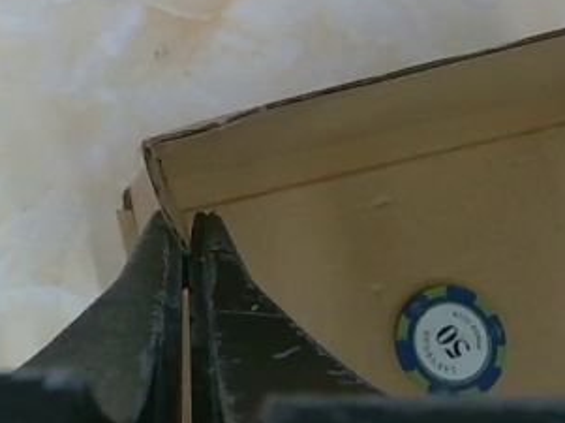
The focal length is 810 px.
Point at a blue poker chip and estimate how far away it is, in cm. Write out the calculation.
Position in the image: (449, 337)
Endpoints: (395, 340), (505, 340)
Span in the image = 505 - 395 = 110 px
Actual span ≈ 3.9 cm
Distance = focal length · actual span / span in the image = 810 · 3.9 / 110 = 28.7 cm
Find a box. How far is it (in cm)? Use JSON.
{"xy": [488, 172], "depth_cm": 29.7}
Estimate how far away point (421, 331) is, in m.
0.283
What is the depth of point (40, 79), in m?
0.310
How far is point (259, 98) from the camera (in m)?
0.314
